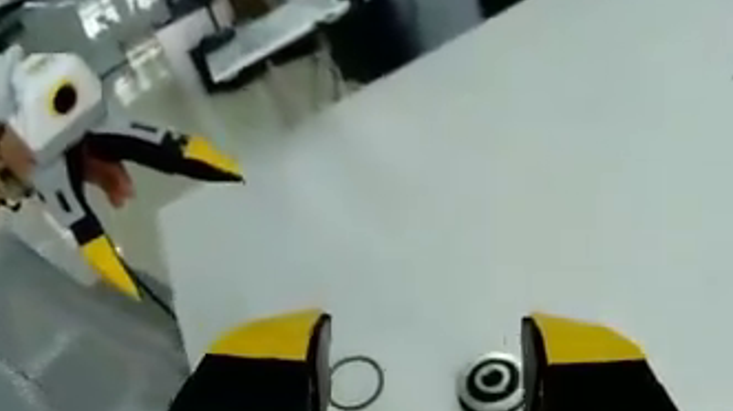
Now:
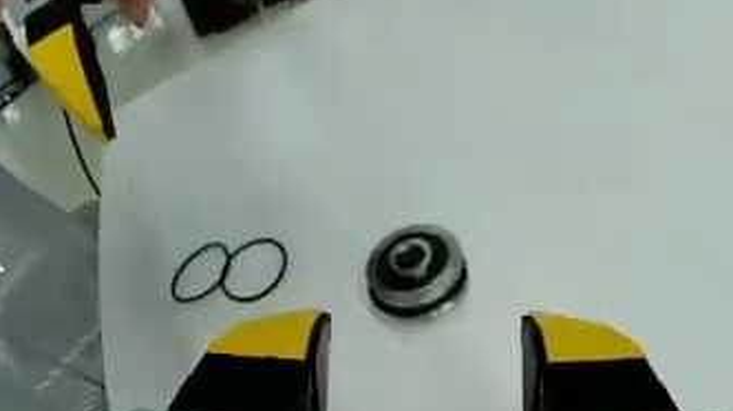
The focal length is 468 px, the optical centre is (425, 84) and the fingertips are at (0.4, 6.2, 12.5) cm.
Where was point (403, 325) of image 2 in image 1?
out of view
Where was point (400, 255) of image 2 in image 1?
[484, 376]
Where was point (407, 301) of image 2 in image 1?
[491, 409]
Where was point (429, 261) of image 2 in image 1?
[507, 382]
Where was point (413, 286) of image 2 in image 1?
[495, 399]
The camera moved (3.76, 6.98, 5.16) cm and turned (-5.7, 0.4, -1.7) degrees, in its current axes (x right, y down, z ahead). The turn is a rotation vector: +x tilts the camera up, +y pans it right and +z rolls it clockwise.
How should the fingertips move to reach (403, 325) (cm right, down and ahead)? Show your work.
Same point in image 1: out of view, so can't triangulate
Depth ≈ 18.0 cm
Right of the camera ≈ -0.9 cm
Down from the camera ≈ 10.2 cm
From the fingertips = (right, down, depth) − fingertips = (-0.9, 10.2, 18.0) − (0.4, 6.2, 12.5) = (-1.3, 4.0, 5.5) cm
Would the fingertips close on that exact spot? no
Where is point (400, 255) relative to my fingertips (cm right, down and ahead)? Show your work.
Same point in image 1: (484, 376)
Lens distortion: too large to triangulate
Depth ≈ 18.9 cm
Right of the camera ≈ -1.0 cm
Down from the camera ≈ 7.2 cm
From the fingertips = (right, down, depth) − fingertips = (-1.0, 7.2, 18.9) − (0.4, 6.2, 12.5) = (-1.4, 1.0, 6.4) cm
Would the fingertips close on that exact spot? no
